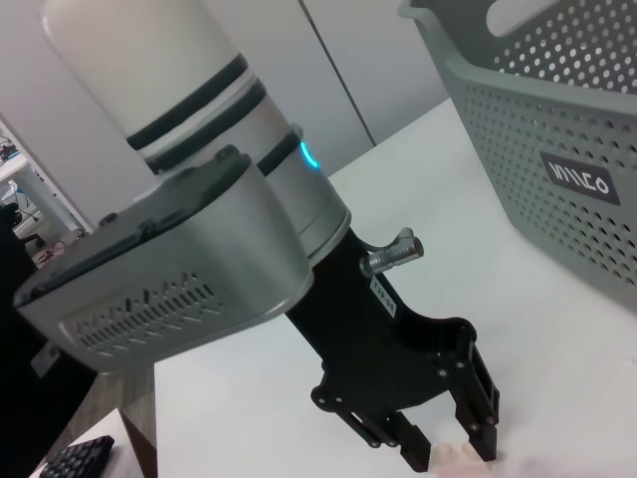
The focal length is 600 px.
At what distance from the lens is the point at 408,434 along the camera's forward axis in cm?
31.3

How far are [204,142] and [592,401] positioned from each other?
0.823ft

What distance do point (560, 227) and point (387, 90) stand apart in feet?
1.572

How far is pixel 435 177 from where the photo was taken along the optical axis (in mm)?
626

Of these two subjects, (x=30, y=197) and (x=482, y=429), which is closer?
(x=482, y=429)

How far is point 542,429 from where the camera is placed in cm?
32.9

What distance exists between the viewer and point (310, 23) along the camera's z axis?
75.5 cm

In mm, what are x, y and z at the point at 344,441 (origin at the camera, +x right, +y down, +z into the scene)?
(13, 130, 395)

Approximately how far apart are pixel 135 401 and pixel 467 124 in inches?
76.47

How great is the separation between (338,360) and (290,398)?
0.199 m

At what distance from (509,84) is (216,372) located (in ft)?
1.173

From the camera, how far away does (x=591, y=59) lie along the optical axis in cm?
49.0

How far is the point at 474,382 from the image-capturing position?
27.3cm

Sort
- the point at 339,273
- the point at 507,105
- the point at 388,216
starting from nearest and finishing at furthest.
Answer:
the point at 339,273
the point at 507,105
the point at 388,216

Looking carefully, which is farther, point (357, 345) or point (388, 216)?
point (388, 216)

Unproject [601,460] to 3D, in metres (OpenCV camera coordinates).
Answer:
(0.136, 0.107, 0.299)

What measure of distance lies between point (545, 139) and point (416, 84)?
51.5 cm

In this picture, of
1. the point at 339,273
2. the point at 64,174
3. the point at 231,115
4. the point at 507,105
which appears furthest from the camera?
the point at 64,174

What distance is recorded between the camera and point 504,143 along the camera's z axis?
380 millimetres

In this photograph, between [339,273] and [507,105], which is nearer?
[339,273]

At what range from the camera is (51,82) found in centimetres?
73.6

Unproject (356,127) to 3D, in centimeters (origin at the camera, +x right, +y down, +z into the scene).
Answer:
(4.4, -15.6, 82.2)

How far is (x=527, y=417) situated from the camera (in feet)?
1.115
